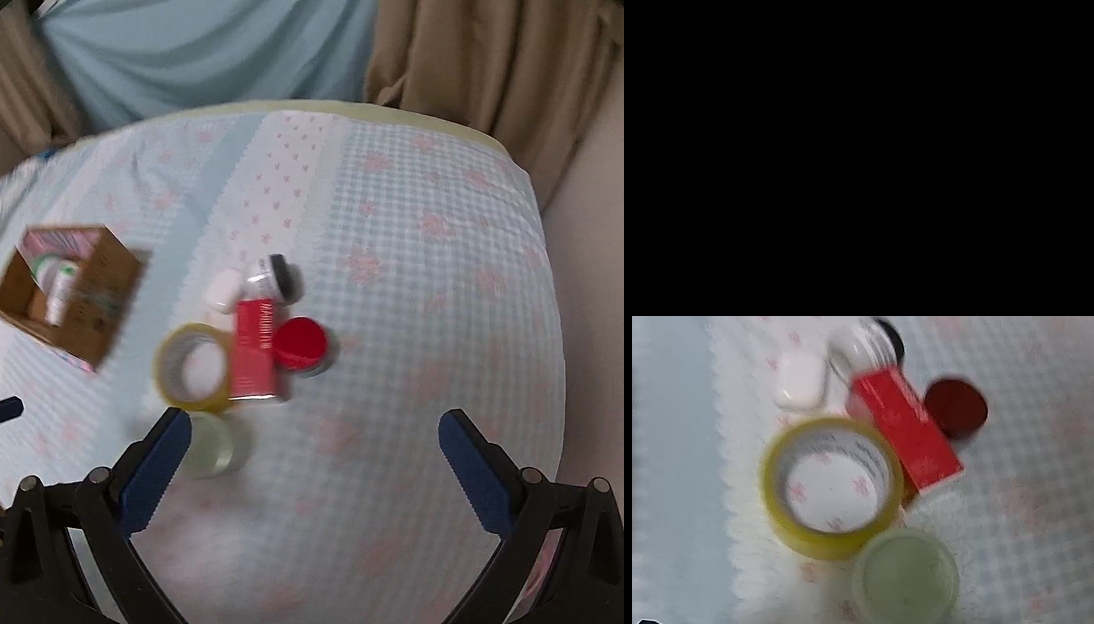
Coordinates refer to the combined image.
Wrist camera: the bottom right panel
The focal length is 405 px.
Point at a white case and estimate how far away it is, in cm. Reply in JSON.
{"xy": [801, 379], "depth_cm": 32.0}
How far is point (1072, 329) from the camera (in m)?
0.404
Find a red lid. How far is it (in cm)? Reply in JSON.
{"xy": [955, 406], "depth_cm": 29.9}
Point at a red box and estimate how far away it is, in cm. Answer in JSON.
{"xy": [906, 429], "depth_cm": 28.5}
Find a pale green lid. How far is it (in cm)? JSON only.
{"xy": [905, 581], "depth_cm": 25.3}
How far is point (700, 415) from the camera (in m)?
0.311
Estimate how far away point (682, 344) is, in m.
0.332
